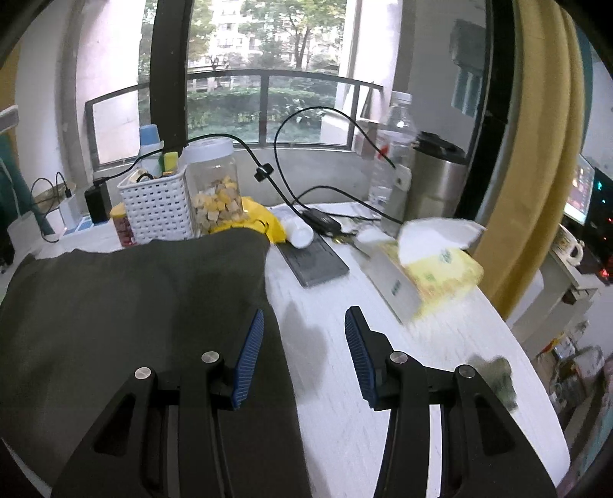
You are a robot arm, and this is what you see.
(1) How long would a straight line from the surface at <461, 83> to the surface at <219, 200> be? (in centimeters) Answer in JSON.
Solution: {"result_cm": 179.9}
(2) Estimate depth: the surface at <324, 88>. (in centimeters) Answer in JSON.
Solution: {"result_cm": 163.0}
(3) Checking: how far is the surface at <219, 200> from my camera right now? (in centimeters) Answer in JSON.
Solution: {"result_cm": 28.3}
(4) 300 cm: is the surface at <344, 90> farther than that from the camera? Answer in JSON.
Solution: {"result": false}
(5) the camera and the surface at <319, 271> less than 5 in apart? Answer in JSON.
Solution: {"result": false}
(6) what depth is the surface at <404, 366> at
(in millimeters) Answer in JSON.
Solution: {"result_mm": 73}
